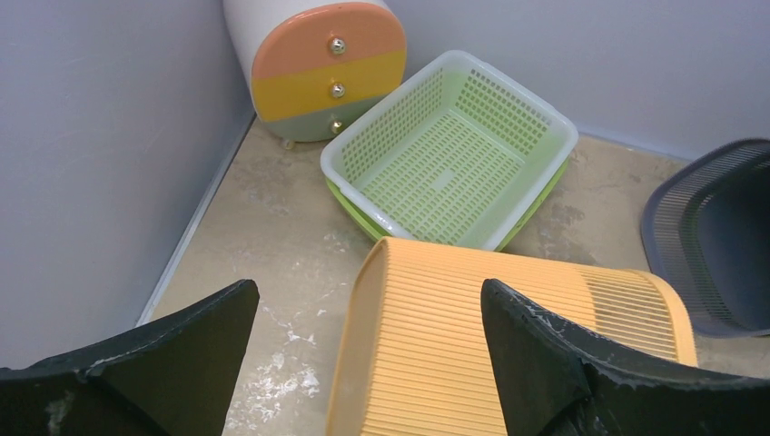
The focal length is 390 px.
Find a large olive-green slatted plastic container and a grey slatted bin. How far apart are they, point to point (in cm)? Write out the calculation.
Large olive-green slatted plastic container: pixel (442, 163), depth ≈ 68.2 cm
Grey slatted bin: pixel (706, 209), depth ≈ 66.1 cm
Gap in the image plane ≈ 45.7 cm
Depth gap = 68.2 − 66.1 = 2.1 cm
Straight-line distance = √(gap in the image plane² + depth gap²) = √(45.7² + 2.1²) = 45.7 cm
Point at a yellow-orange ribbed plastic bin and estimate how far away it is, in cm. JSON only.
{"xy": [412, 388], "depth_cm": 31.6}
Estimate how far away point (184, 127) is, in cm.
55.9
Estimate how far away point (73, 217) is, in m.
0.41
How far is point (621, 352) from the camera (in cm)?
8.0
